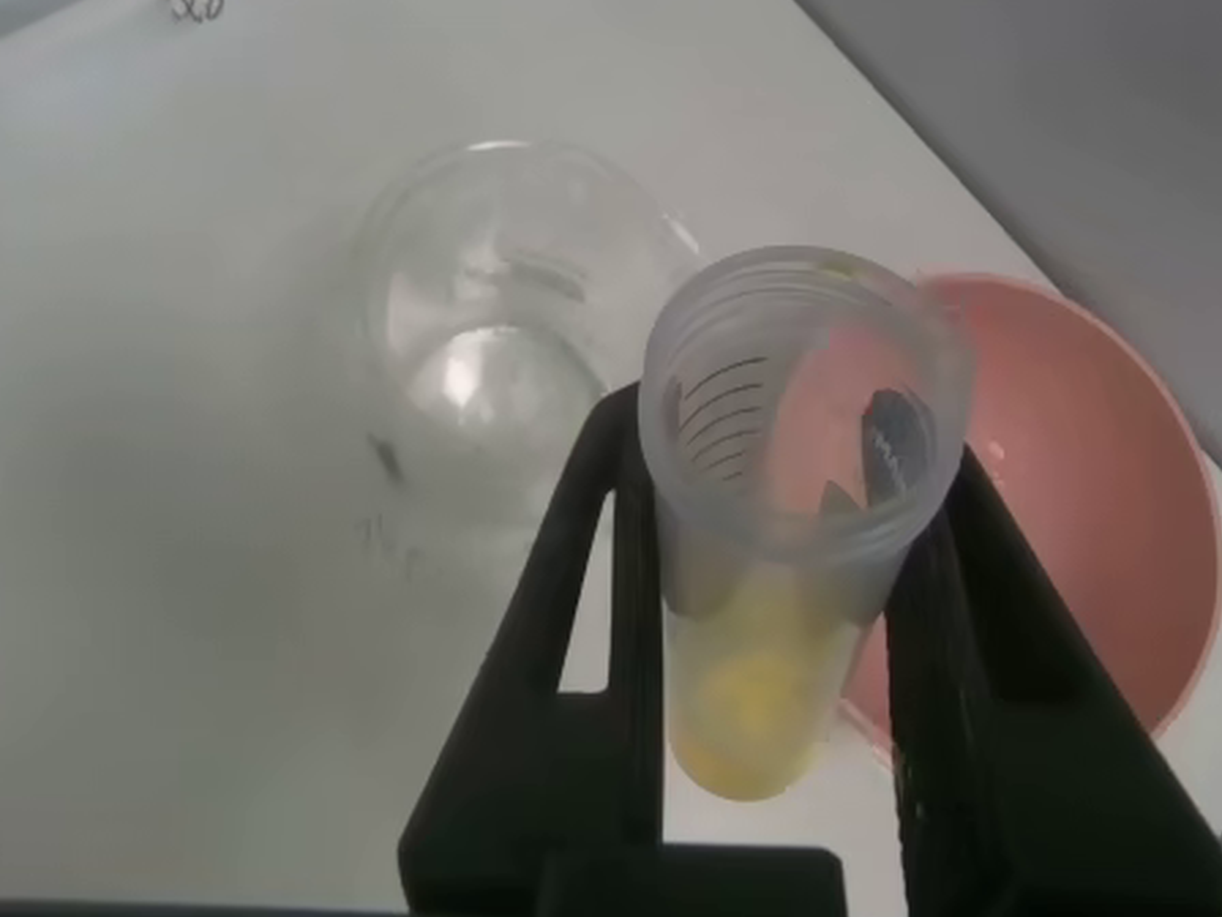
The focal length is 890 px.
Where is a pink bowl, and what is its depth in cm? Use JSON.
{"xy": [1084, 443], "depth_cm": 30.5}
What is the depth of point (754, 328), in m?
0.11
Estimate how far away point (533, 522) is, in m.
0.29
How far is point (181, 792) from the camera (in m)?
0.25
